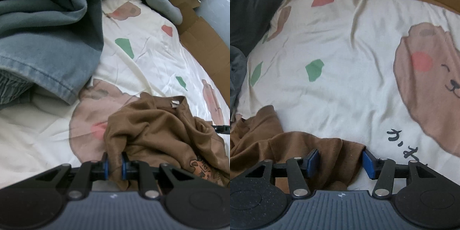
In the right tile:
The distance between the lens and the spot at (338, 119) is 189 mm.
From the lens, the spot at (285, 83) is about 260 mm away.
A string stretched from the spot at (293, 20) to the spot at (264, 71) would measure 183 mm.
